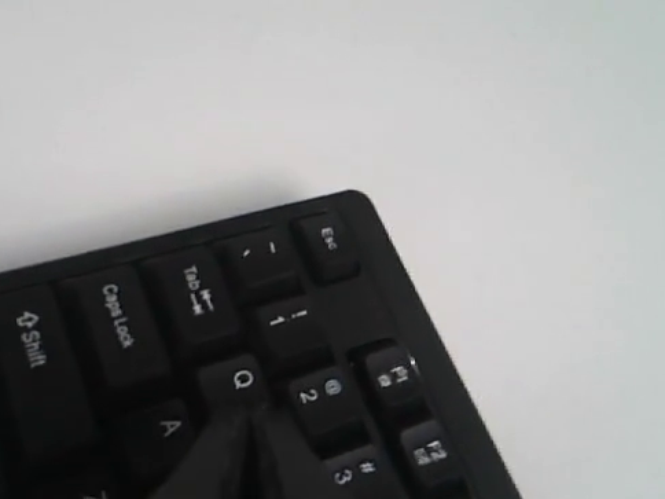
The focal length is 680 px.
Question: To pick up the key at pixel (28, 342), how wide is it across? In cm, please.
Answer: 1.5 cm

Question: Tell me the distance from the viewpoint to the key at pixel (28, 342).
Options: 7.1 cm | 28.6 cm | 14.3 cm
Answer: 14.3 cm

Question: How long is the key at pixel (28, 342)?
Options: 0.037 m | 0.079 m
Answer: 0.037 m

